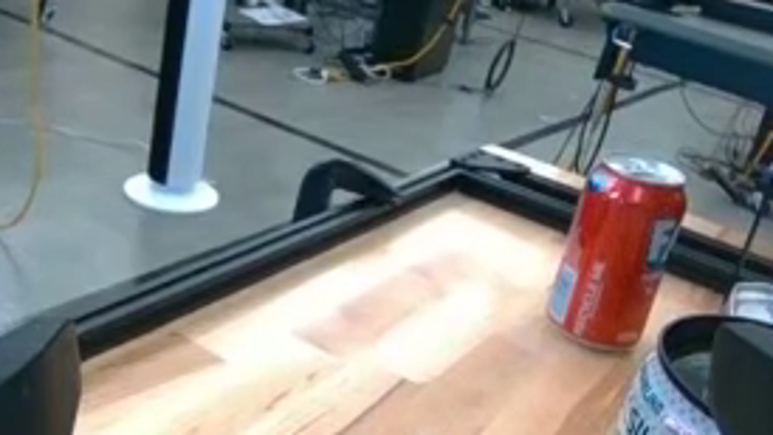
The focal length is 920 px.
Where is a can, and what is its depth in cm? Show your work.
Location: (630, 204)
Endpoints: (586, 344), (647, 159)
Size in pixels = sqrt((647 - 586)^2 + (344 - 159)^2) = 195 px
True size: about 13.0 cm
Distance from the camera = focal length * true size / size in pixels = 920 * 13.0 / 195 = 61.3 cm
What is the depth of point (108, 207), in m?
2.474
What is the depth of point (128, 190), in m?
2.588
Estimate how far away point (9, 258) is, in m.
2.143
